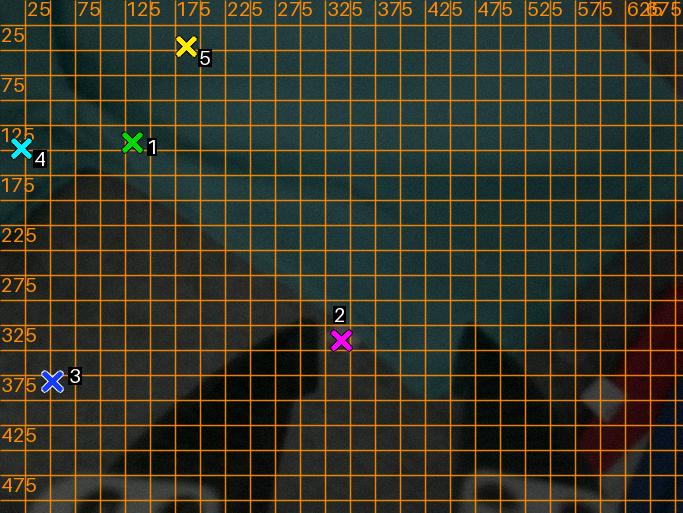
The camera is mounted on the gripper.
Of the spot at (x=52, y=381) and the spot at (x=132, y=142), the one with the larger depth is the spot at (x=52, y=381).
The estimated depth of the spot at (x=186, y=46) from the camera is 6.4 in.
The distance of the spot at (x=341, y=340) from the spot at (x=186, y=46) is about 5.0 in.
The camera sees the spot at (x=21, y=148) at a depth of 6.7 in.
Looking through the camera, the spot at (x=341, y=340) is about 8.1 in away.
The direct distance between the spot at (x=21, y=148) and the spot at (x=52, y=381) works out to 4.0 in.
